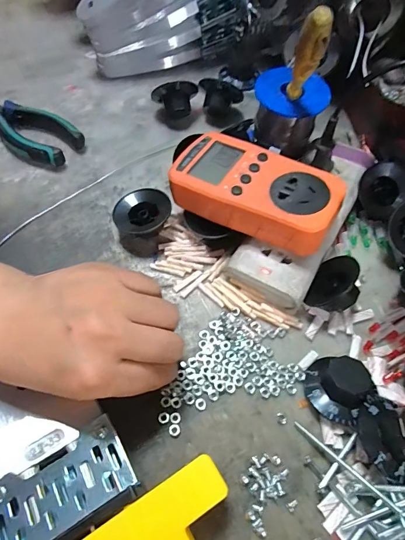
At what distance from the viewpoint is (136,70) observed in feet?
1.335

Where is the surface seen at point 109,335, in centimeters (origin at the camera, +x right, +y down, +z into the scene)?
(-4.6, 3.3, 17.7)

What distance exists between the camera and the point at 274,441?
23.3 centimetres

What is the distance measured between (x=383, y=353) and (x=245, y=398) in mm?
109

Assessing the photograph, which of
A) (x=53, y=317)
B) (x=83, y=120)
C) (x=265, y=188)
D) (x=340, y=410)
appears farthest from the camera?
(x=83, y=120)

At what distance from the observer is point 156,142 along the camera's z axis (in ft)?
1.187

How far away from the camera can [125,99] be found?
0.396 meters

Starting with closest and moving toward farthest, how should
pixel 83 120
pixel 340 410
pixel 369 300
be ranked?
1. pixel 340 410
2. pixel 369 300
3. pixel 83 120

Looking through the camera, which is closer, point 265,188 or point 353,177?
point 265,188

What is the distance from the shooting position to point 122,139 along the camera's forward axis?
0.364m

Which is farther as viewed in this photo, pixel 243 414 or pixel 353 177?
pixel 353 177

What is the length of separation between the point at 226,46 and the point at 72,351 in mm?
398

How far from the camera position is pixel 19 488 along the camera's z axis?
0.643 ft

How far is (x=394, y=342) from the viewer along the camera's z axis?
0.267 meters

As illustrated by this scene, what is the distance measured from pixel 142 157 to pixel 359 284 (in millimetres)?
233

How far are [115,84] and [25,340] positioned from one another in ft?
1.095

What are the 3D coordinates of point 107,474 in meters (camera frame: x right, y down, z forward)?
(-0.053, 0.115, 0.200)

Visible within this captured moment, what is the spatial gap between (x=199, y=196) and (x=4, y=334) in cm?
15.8

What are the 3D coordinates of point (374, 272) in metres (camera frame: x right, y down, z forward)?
(0.146, 0.002, 0.299)

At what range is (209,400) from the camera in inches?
9.57

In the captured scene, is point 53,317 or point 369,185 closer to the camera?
point 53,317

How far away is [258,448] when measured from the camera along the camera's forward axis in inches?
9.08

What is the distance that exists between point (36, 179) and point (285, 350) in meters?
0.271
